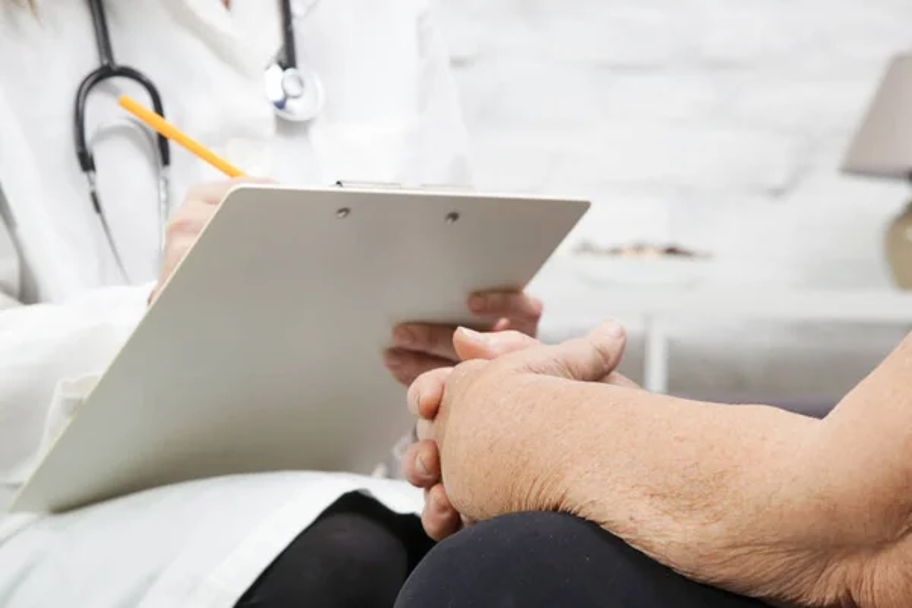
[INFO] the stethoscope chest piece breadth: 0.050 meters
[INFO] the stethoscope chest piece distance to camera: 1.048 meters
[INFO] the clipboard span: 0.351 meters
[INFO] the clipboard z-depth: 0.777 meters
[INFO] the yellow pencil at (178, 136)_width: 0.008 meters
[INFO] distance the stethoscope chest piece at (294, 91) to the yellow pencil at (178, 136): 0.172 meters
